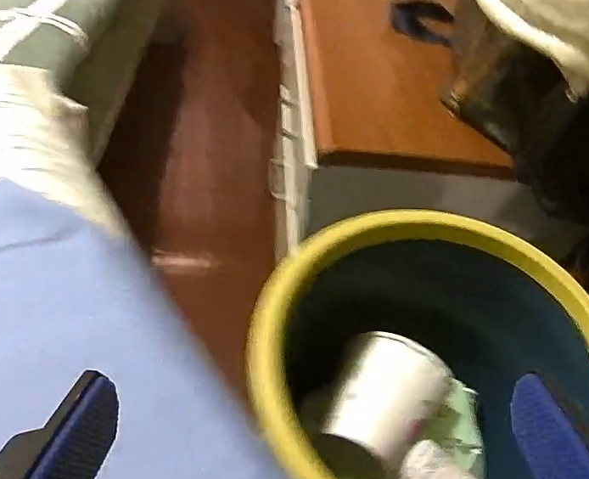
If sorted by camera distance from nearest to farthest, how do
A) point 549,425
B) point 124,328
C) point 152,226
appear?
point 549,425 → point 124,328 → point 152,226

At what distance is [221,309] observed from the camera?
4.133 feet

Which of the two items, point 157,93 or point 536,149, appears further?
point 157,93

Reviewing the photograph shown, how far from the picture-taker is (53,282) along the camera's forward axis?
21.8cm

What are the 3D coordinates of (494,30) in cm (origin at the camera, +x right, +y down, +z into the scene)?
(25.5, -26.9, 59.8)

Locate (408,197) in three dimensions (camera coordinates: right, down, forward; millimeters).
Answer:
(144, -53, 649)

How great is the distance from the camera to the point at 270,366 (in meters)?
0.260

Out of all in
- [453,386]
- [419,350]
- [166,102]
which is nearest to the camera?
[419,350]

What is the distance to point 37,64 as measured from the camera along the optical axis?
27.94 inches

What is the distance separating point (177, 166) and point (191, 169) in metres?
0.044

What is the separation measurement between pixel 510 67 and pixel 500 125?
8.1 centimetres

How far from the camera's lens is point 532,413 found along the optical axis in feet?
0.327

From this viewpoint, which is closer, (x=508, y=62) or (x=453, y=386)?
(x=453, y=386)

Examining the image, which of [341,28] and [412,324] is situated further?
[341,28]

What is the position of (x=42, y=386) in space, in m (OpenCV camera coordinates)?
(-0.100, 0.058, 0.185)

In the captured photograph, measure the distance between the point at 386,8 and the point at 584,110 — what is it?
687mm

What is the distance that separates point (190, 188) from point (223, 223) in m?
0.176

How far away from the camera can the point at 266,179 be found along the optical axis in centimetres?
158.5

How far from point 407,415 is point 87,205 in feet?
0.754

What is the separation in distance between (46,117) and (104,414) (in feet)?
0.818

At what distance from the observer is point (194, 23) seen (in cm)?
223.8

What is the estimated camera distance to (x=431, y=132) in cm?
66.1

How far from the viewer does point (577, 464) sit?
7.7cm
